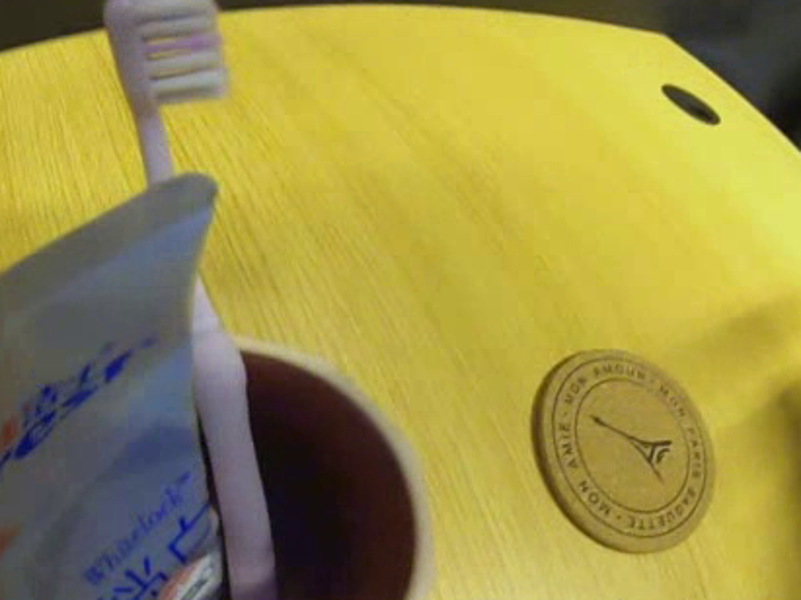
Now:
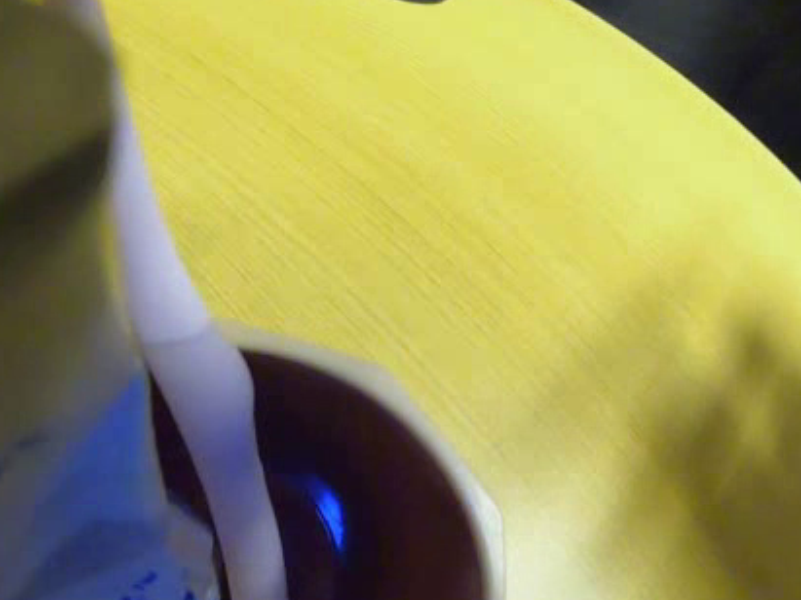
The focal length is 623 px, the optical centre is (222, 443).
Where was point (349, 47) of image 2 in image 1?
[650, 142]
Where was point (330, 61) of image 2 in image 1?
[642, 139]
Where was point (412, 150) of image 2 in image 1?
[692, 216]
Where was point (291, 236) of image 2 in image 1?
[622, 237]
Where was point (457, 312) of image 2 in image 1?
[716, 325]
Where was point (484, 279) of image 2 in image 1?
[731, 312]
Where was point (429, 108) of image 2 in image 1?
[702, 194]
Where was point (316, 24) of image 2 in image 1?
[632, 111]
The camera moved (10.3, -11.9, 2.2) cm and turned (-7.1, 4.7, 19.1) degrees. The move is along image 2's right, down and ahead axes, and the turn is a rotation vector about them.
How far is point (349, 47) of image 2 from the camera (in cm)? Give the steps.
In image 1: (650, 142)
Lens distortion: too large to triangulate
Depth: about 25.7 cm
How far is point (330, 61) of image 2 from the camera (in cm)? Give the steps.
In image 1: (642, 139)
Lens distortion: too large to triangulate
Depth: about 25.4 cm
